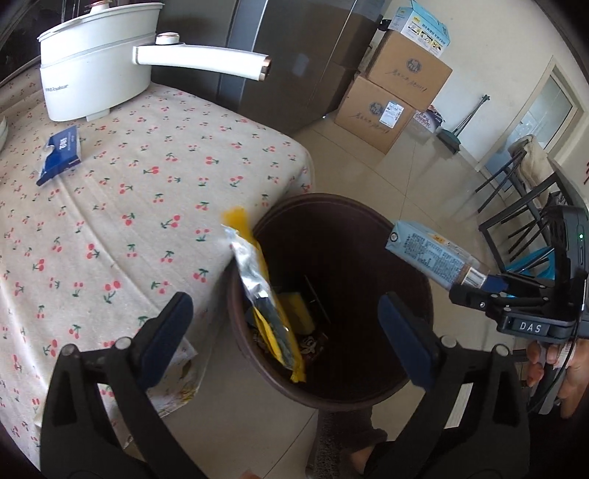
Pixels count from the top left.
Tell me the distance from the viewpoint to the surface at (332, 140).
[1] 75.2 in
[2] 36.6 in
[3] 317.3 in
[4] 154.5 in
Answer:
2
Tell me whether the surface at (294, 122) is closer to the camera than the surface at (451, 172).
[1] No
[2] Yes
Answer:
2
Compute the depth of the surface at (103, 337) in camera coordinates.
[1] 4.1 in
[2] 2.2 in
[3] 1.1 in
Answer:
1
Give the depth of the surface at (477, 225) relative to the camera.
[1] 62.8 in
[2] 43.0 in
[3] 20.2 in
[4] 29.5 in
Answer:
2
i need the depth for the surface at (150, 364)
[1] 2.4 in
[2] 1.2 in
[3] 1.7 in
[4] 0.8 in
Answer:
1
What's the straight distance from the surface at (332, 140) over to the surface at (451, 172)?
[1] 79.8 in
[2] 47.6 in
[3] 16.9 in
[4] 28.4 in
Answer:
2
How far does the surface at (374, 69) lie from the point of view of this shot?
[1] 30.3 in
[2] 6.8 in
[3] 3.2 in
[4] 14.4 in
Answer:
1
